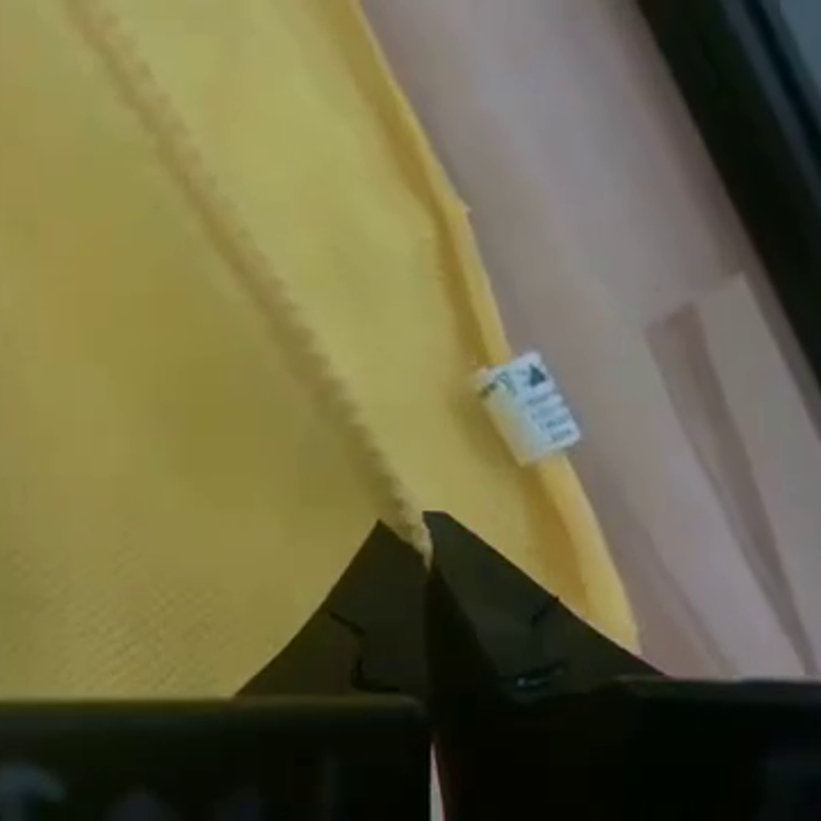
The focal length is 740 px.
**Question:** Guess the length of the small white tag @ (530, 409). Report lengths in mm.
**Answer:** Best guess, 22 mm.

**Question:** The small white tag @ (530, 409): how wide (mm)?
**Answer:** Approximately 15 mm.

